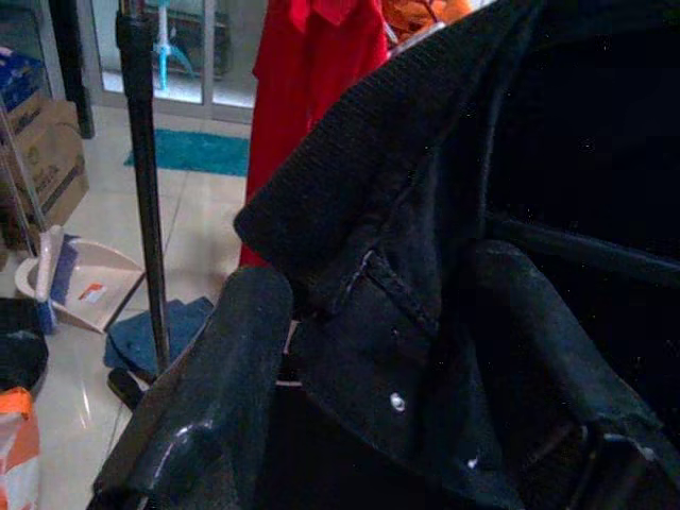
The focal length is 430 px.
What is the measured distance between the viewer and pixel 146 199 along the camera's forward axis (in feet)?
1.636

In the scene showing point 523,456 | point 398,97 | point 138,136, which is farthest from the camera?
point 138,136

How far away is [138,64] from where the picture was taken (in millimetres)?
412

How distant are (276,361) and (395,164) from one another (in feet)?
0.157

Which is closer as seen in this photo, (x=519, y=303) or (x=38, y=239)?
(x=519, y=303)

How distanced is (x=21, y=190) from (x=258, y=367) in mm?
1037

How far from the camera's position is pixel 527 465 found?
64 millimetres

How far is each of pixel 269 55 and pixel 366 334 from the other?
0.615 meters

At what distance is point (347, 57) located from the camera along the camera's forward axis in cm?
50.6

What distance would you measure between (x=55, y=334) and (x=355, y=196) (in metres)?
1.039

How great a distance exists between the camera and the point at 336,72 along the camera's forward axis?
0.524 metres

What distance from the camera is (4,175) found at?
83.5 centimetres

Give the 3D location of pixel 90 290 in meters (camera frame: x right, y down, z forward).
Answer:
(-0.593, 0.086, 1.001)

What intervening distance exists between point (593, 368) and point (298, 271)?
2.54 inches

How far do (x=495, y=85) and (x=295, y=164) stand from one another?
0.148ft

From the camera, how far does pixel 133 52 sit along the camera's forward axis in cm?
40.4

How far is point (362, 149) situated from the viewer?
9.1 centimetres

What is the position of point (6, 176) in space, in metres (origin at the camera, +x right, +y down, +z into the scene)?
(-0.659, -0.152, 0.833)

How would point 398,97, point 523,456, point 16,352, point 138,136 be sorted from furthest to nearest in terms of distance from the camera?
point 16,352, point 138,136, point 398,97, point 523,456

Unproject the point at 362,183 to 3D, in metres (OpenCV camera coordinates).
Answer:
(0.004, -0.015, 0.093)

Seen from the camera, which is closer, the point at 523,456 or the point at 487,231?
the point at 523,456

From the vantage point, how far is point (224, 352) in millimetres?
68

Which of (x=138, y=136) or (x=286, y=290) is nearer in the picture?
(x=286, y=290)
